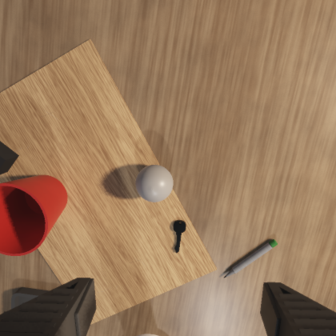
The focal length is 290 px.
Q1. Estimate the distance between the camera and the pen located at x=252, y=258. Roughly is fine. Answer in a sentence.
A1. The pen located at x=252, y=258 lies at roughly 41 cm from the camera.

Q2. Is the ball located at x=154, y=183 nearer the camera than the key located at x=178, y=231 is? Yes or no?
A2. Yes.

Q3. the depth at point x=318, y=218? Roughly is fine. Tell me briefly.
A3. In camera coordinates, point x=318, y=218 has a depth of 40 cm.

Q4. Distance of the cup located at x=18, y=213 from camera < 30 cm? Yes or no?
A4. No.

